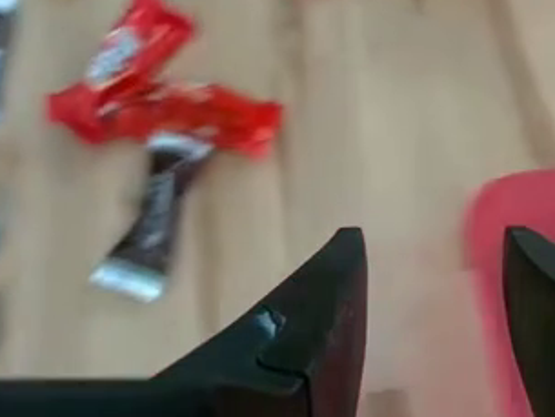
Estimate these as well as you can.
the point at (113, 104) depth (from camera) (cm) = 31
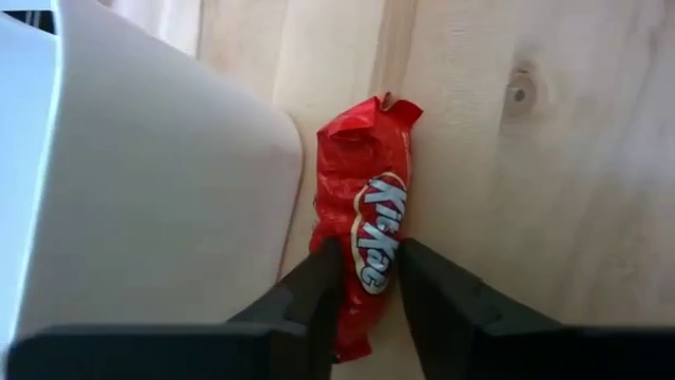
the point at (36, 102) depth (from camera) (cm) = 15
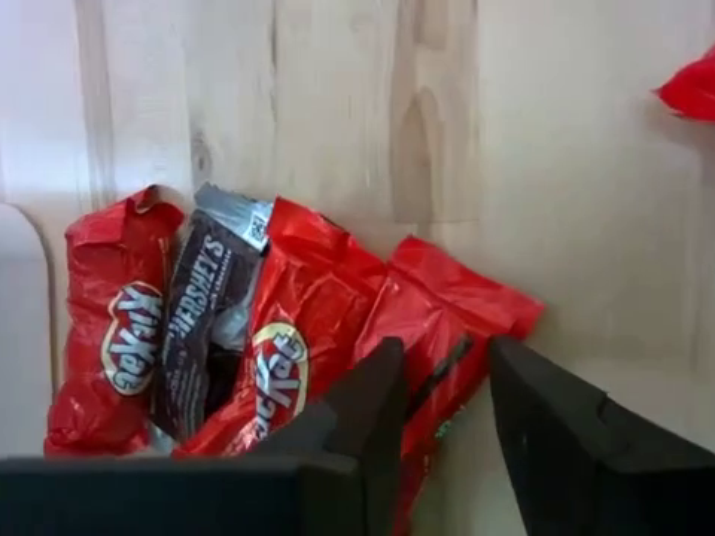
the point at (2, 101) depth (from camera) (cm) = 18
